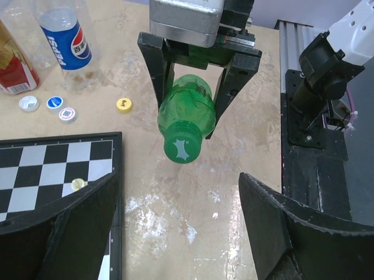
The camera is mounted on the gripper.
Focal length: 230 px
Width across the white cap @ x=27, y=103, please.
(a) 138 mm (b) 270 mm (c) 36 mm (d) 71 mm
(c) 36 mm
